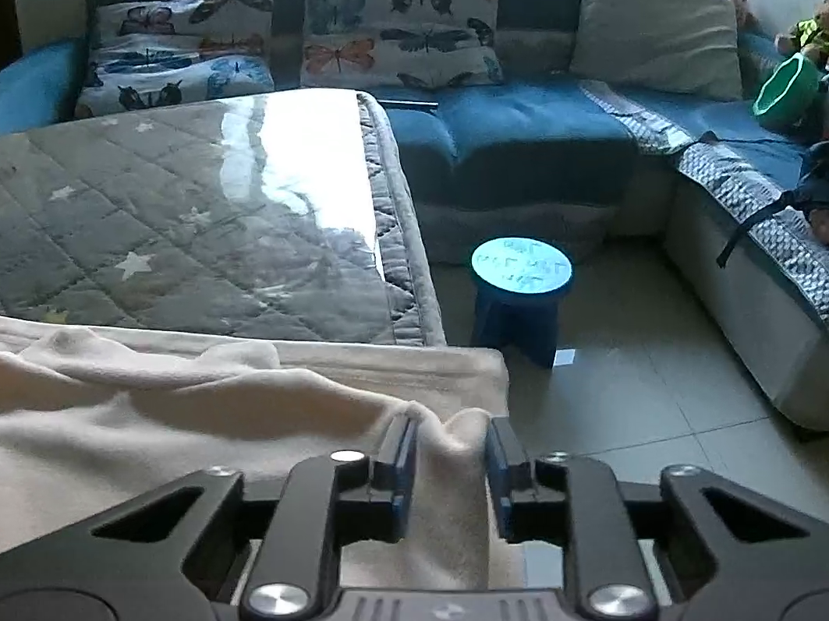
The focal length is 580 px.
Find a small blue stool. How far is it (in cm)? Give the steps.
Position in the image: (524, 276)
Edge pixels: (477, 289), (558, 307)
Size in pixels = √((558 - 477)² + (307 - 289)²) = 83 px
Physical size ≈ 15.8 cm
Depth = focal length · physical size / size in pixels = 580 · 15.8 / 83 = 110.4 cm
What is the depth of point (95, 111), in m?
1.337
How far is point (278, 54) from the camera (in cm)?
162.2
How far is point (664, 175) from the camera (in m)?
1.370
